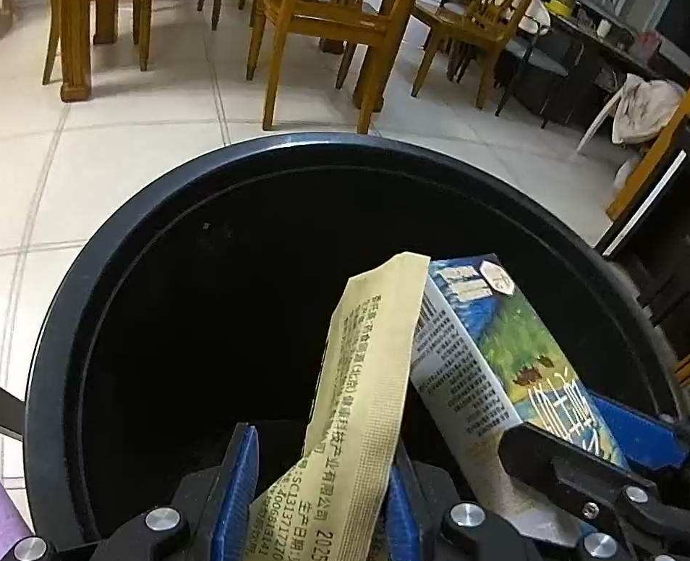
> Can you tell how far the point at column 68, row 47 is from the camera?
[A] 1.90 meters
[B] 2.78 meters
[C] 1.29 meters
[D] 4.08 meters
C
> Calculate the distance from the point at column 607, row 78 to the point at column 589, row 8.
[A] 0.74 meters
[B] 1.26 meters
A
> Distance of the point at column 631, row 137 from the lens?
[A] 1.98 meters
[B] 4.03 meters
[C] 0.48 meters
[D] 0.97 meters
A
> Say which is nearer to the lens: the point at column 352, row 268 or the point at column 589, row 8.
[A] the point at column 589, row 8
[B] the point at column 352, row 268
B
> Between the point at column 628, row 232 and the point at column 607, row 78, how much farther out is the latter?
[A] 1.51 meters
[B] 1.00 meters
B
> Checking: how far is the point at column 165, row 61 from my camera right now?
[A] 1.05 meters
[B] 1.85 meters
B
